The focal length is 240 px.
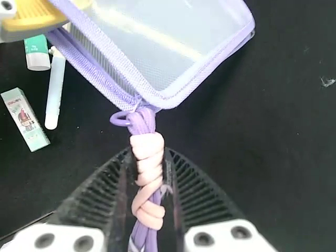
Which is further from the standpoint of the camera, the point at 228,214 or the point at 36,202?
the point at 36,202

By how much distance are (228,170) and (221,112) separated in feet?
0.23

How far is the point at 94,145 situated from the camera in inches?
9.85

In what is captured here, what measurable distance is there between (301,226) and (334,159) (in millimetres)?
104

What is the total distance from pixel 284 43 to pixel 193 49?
0.426 feet

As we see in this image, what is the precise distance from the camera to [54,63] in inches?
9.34

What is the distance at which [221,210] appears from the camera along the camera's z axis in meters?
0.09

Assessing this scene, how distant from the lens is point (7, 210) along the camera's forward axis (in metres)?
0.23

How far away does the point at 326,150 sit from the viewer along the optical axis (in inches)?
12.94

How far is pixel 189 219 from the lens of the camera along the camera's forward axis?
87 mm

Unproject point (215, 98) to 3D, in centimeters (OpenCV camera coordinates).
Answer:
(6.1, -2.9, 28.8)

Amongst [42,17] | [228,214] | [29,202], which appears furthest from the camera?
[29,202]

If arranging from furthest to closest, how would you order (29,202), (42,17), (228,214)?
1. (29,202)
2. (42,17)
3. (228,214)

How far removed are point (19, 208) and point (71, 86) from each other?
12.9 centimetres

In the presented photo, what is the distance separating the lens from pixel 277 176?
30.8 centimetres

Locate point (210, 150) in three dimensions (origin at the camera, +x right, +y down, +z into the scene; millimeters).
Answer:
(55, 33, 286)

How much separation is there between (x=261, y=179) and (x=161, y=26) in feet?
0.73

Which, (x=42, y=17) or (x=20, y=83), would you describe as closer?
(x=42, y=17)

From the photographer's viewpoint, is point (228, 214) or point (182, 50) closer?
point (228, 214)

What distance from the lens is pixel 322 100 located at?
327 millimetres

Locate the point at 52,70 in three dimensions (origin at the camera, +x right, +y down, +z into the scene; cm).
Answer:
(-11.2, -5.2, 23.7)

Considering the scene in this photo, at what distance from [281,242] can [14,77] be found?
1.198ft

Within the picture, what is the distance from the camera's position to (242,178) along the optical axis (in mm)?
295
